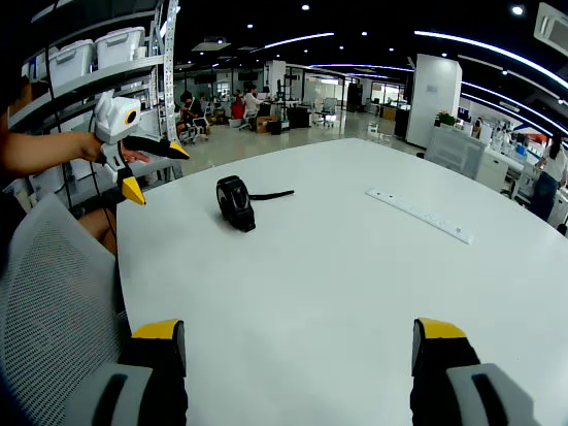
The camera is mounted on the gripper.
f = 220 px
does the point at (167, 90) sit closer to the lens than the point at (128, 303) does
No.
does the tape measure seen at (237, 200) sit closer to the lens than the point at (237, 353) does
No.
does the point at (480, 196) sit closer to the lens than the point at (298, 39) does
Yes.
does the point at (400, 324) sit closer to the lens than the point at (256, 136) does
Yes.
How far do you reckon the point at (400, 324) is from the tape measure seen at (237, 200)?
Approximately 12.9 inches.
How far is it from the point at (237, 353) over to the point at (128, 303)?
Around 7.5 inches.
